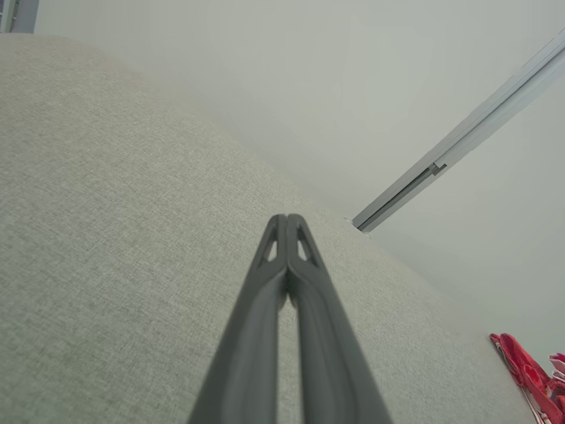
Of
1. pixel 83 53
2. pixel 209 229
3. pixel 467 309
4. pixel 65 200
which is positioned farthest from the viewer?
pixel 467 309

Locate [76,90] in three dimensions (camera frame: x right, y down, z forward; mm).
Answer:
(-213, -125, 296)

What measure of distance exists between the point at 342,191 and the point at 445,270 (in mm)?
389

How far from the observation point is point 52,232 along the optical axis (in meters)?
0.187

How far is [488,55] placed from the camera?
544mm

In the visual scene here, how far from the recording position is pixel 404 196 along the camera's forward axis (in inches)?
29.35

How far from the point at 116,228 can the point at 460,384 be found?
401 mm

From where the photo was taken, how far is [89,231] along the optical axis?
0.659 ft

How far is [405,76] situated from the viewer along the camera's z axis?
598 mm

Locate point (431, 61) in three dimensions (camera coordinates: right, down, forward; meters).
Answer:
(0.310, -0.313, 0.573)

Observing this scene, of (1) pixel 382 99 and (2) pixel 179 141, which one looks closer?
(2) pixel 179 141

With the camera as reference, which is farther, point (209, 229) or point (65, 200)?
point (209, 229)

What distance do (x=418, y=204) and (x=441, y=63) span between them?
33.6 centimetres

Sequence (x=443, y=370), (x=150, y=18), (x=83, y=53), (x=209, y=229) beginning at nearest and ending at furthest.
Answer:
(x=209, y=229)
(x=443, y=370)
(x=83, y=53)
(x=150, y=18)

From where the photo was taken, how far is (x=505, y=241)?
737 millimetres

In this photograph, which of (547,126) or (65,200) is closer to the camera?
(65,200)

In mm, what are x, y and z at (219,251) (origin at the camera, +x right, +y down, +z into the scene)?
(-55, 35, 255)

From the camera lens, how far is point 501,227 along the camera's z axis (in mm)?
721

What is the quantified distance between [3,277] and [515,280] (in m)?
1.046

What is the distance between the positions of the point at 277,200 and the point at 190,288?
0.184 m

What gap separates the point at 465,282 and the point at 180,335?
0.891m

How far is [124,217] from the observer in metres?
0.224

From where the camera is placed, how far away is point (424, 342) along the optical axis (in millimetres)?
347
